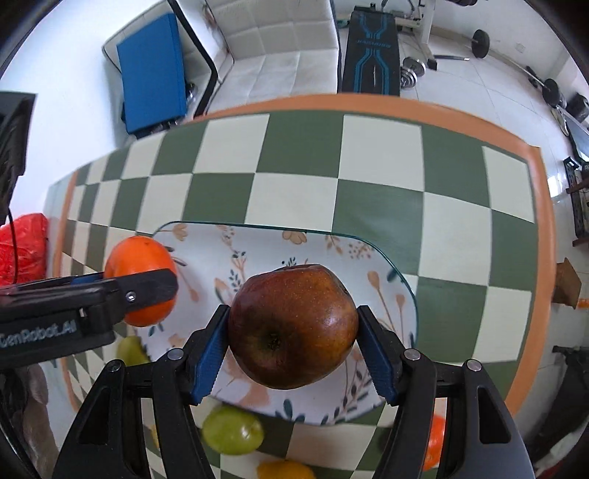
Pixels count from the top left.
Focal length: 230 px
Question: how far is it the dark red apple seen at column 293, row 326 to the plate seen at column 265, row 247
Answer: 104 mm

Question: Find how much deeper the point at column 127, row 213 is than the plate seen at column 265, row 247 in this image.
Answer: 67 mm

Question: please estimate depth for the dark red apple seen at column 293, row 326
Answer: 85 mm

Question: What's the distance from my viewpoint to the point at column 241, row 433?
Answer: 144 mm

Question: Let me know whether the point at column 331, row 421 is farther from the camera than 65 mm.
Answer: yes

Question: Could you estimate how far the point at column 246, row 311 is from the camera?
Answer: 92 mm

